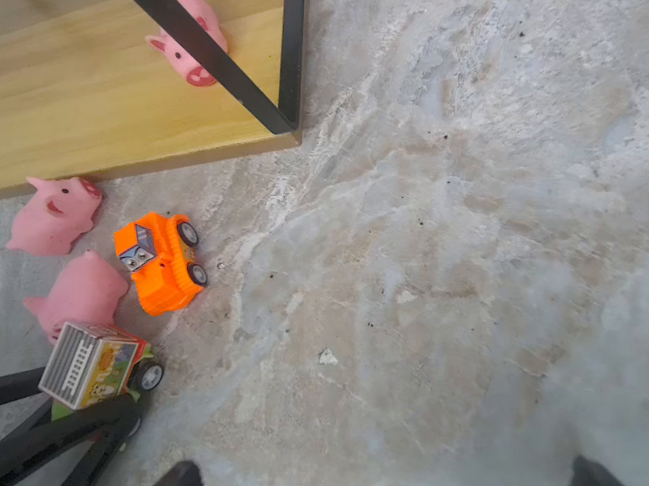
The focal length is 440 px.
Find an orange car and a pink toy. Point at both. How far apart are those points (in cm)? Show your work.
Orange car: pixel (155, 241), depth ~ 21.3 cm
Pink toy: pixel (55, 216), depth ~ 24.0 cm
Offset across the image ~ 7.0 cm
Depth offset = 24.0 - 21.3 = 2.7 cm
Straight-line distance = sqrt(offset across the image**2 + depth offset**2) = sqrt(7.0**2 + 2.7**2) = 7.5 cm
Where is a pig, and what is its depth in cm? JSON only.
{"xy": [90, 288], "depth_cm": 22.0}
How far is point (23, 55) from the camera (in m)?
0.311
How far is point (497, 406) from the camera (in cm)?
16.9
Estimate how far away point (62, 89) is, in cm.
28.7
